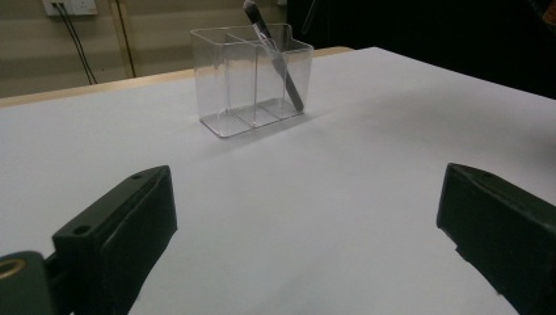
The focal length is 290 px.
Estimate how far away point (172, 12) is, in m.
1.40
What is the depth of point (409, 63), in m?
0.60
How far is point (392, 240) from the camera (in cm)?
21.4
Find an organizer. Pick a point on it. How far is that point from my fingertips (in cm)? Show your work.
Where the fingertips would meet: at (302, 176), depth ≈ 11.4 cm
Organizer: at (252, 70), depth ≈ 28.7 cm
Ahead = object depth − fingertip depth = 28.7 − 11.4 = 17.3 cm
Right of the fingertips ≈ -3.6 cm
Down from the fingertips ≈ -9.6 cm
Distance = √(ahead² + right² + down²) = √(17.3² + (-3.6)² + (-9.6)²) = 20.1 cm
